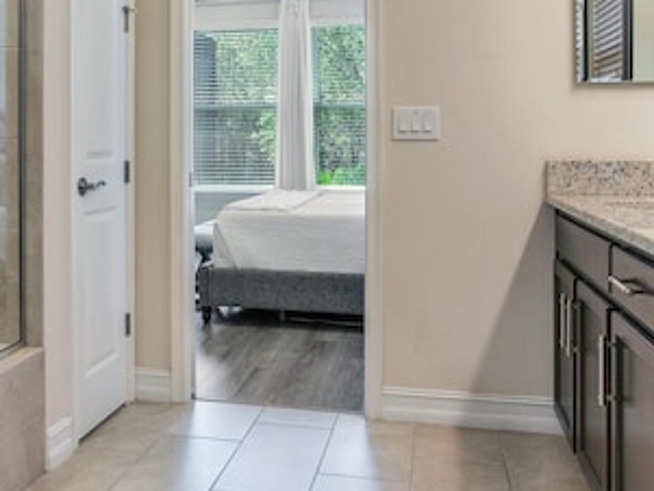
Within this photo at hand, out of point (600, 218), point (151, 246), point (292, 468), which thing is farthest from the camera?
point (151, 246)

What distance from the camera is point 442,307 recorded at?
3.02 metres

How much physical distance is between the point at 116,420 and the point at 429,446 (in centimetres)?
117

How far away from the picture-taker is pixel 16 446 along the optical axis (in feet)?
7.41

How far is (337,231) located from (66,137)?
2.18 m

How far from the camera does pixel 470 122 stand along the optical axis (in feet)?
9.51

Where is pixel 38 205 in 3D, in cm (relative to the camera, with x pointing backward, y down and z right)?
(-234, -13, -94)

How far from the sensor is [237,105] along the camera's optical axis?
283 inches

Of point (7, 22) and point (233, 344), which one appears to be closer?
point (7, 22)

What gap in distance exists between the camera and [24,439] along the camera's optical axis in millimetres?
2305

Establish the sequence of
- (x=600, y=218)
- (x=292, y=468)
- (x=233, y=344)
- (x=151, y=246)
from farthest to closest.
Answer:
(x=233, y=344), (x=151, y=246), (x=292, y=468), (x=600, y=218)

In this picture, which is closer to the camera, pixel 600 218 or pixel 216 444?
pixel 600 218

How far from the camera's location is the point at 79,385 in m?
2.65

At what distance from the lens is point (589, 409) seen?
237cm

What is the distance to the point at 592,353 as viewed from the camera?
2.30 metres

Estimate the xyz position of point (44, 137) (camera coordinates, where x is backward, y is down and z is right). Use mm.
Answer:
(-2312, -344, -913)

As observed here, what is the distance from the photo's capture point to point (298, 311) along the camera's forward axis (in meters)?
4.55

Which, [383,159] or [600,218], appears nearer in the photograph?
[600,218]

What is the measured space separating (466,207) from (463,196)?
1.7 inches

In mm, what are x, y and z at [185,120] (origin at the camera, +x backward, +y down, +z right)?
(-3037, -518, -588)

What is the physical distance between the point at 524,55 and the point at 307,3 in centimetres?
432

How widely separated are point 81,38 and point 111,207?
0.69 meters

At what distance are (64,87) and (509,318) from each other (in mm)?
1844
